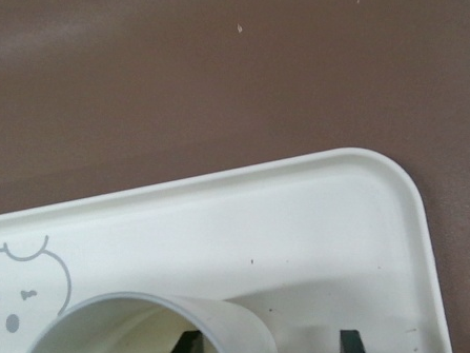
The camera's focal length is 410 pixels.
- Turning the picture 90 degrees clockwise into portrait, which half would hold the tray near column 314, row 240, the top or bottom?
- bottom
- To tap the cup near column 116, row 337 on the edge nearest to the gripper, which edge should the gripper aim for, left or right as seen by the camera?
- right
- To set a sponge in the opposite half of the image from the part of the tray near column 314, row 240, should the robot put it in the left or right half?
- left
